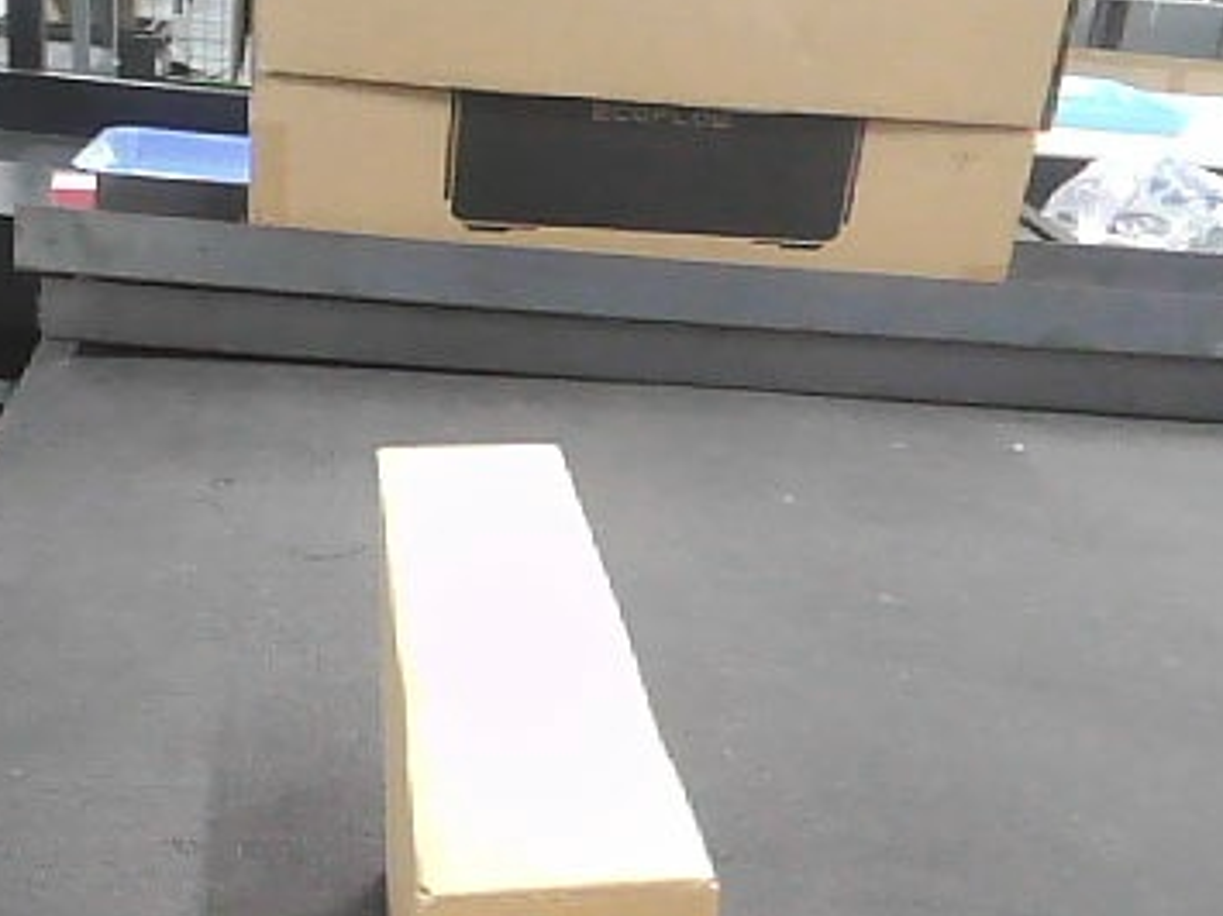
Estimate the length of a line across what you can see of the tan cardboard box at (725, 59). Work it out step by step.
Actual size ≈ 45.3 cm
Edges: (259, 28), (1053, 81)
Apparent size = √((1053 - 259)² + (81 - 28)²) = 796 px
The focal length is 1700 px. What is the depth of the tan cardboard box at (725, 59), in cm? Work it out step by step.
Distance from the camera = focal length · actual size / apparent size = 1700 · 45.3 / 796 = 96.7 cm
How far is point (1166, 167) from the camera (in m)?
1.748
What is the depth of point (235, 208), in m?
1.151
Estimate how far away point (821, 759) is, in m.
0.646
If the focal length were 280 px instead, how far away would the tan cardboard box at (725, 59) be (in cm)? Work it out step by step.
Distance from the camera = focal length · actual size / apparent size = 280 · 45.3 / 796 = 15.9 cm
